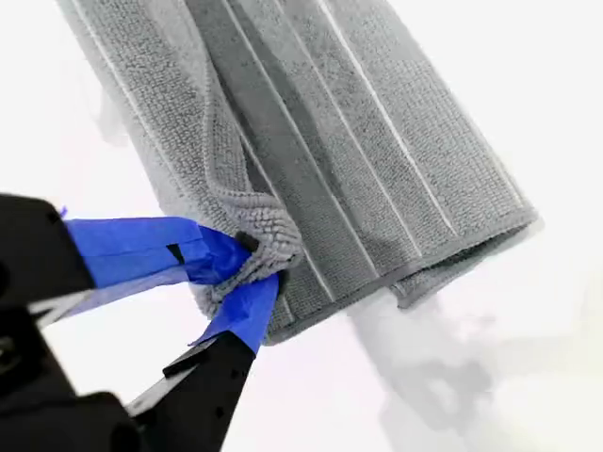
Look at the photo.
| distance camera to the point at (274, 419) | 0.215 m |
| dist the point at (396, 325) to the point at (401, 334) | 0.005 m |
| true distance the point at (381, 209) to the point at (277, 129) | 0.053 m |
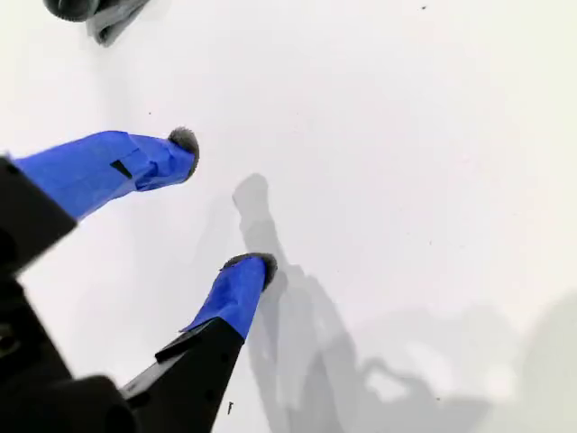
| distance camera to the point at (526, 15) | 0.110 m |
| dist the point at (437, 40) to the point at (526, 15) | 0.024 m |
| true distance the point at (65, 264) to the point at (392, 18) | 0.199 m |
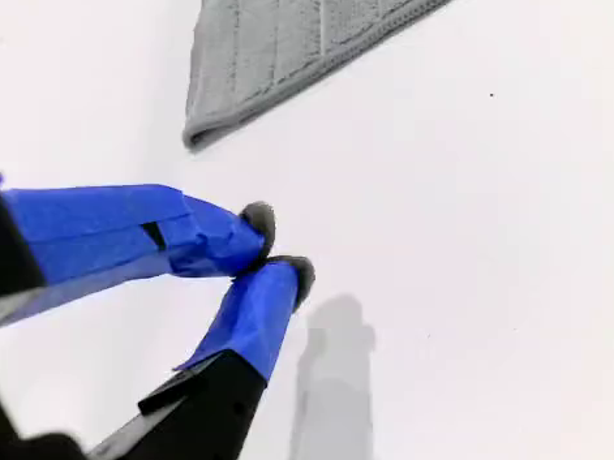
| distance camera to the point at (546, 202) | 0.130 m |
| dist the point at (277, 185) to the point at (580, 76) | 0.097 m |
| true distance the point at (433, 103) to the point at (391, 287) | 0.051 m |
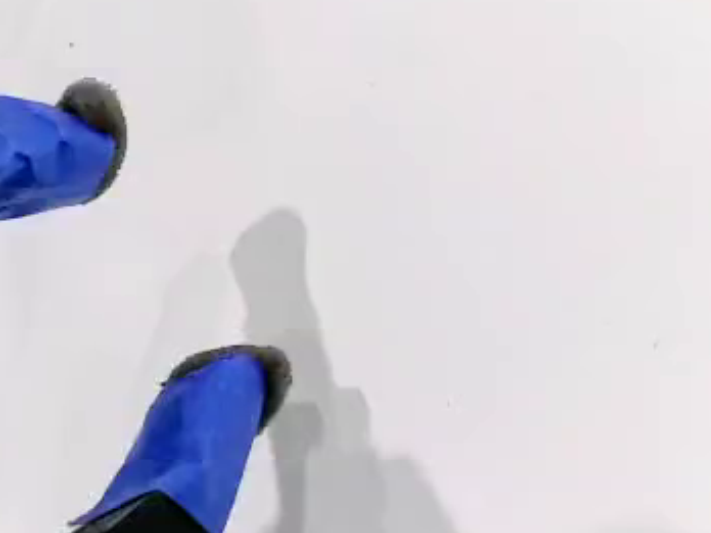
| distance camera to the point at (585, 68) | 0.133 m |
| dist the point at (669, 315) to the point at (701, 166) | 0.020 m |
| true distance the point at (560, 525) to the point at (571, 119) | 0.058 m |
